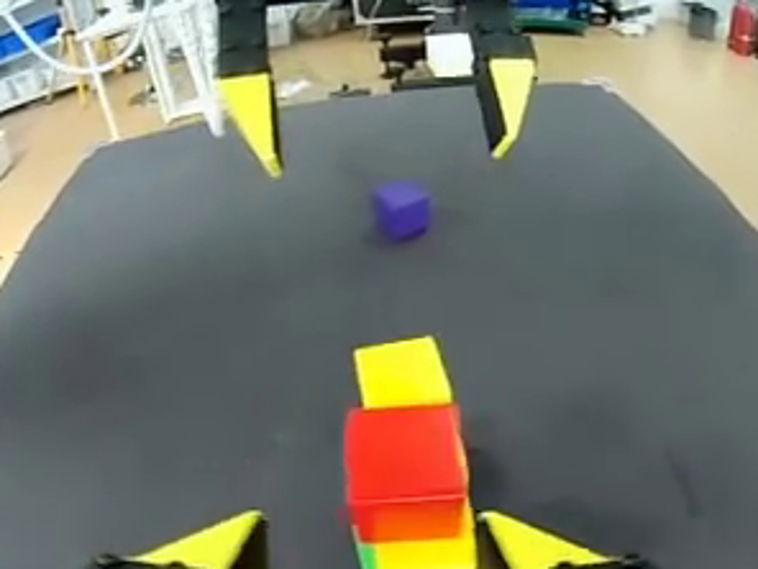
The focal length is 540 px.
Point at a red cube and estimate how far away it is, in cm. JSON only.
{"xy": [405, 457], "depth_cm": 13.7}
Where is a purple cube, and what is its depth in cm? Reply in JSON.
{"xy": [400, 201], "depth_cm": 38.7}
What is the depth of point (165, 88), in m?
2.579
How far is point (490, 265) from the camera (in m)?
0.374
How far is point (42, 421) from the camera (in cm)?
29.8
